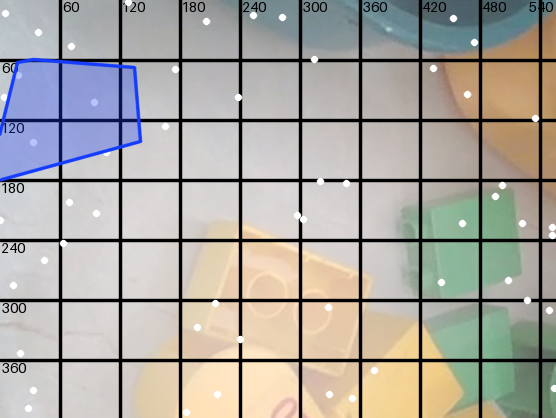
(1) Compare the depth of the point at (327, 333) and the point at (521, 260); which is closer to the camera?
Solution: The point at (327, 333).
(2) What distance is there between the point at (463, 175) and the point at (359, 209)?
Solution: About 4.7 cm.
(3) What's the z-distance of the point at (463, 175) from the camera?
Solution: About 27.9 cm.
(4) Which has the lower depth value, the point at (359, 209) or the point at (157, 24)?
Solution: The point at (157, 24).
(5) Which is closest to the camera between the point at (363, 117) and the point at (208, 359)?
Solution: The point at (208, 359).
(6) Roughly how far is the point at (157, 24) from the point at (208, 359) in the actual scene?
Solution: About 9.4 cm.
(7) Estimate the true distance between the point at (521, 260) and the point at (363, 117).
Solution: About 9.0 cm.
